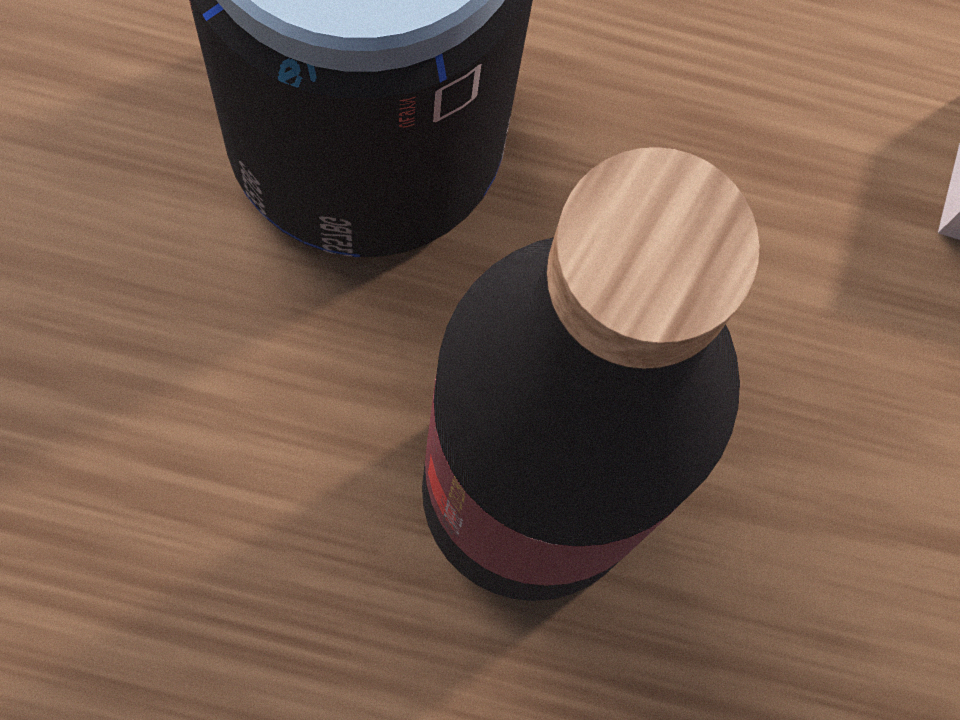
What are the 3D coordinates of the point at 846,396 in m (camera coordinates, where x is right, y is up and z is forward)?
(0.101, -0.010, 0.504)

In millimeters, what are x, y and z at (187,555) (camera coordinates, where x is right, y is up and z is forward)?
(-78, -52, 485)

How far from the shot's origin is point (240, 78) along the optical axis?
0.399m

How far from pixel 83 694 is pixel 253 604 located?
4.9cm

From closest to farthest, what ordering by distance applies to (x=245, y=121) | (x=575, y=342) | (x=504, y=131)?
(x=575, y=342) < (x=245, y=121) < (x=504, y=131)

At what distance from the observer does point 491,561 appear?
432 mm

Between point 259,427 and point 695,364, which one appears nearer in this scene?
point 695,364

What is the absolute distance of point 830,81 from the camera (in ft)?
1.723

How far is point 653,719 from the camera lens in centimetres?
48.2

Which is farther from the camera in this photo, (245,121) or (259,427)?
(259,427)

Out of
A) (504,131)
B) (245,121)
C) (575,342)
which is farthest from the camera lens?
(504,131)

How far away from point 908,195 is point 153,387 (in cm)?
21.8

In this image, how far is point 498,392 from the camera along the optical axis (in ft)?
1.091

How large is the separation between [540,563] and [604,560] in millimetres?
15

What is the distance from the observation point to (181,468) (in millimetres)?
490

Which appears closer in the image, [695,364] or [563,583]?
[695,364]

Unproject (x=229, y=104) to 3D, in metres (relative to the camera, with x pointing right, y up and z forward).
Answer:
(-0.059, 0.060, 0.429)

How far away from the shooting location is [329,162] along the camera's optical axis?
42.6cm

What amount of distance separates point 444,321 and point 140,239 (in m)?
0.087

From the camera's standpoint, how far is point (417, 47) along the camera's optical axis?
0.371 m

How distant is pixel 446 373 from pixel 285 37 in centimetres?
7.7

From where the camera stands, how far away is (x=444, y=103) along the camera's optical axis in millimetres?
400

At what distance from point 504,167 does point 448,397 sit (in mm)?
174
